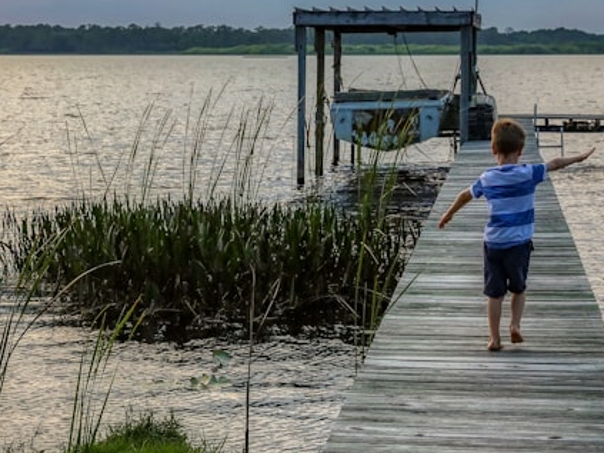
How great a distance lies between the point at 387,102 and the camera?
93.7 ft

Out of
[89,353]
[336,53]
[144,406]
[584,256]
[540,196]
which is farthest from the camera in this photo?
[336,53]

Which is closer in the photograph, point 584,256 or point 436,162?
point 584,256

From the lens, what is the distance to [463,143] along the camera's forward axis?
27.1 m

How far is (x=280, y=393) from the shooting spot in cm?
1105

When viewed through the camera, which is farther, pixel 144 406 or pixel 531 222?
pixel 144 406

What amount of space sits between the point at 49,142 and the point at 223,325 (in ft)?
114

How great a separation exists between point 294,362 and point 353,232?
10.1ft

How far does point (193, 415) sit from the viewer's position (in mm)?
10337

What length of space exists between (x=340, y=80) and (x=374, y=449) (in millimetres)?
29556

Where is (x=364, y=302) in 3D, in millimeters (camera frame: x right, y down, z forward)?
(619, 755, 13378)

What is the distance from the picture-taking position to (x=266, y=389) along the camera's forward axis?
11179 mm

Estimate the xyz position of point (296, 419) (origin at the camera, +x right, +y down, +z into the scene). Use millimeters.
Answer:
(-47, 1480, 10243)

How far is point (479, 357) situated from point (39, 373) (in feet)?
16.5

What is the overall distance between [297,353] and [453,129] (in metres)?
18.0

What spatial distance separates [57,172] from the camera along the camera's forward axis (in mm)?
34688

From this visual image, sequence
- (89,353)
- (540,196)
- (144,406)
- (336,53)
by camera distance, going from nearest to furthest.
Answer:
(144,406), (89,353), (540,196), (336,53)

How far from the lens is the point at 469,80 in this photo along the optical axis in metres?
29.7

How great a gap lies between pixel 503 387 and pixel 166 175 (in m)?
26.3

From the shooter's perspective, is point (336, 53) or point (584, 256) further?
point (336, 53)

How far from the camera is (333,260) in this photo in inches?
566

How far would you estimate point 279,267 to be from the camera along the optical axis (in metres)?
13.9

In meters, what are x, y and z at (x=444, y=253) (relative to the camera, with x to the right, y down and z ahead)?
(1.32, 0.25, 12.58)
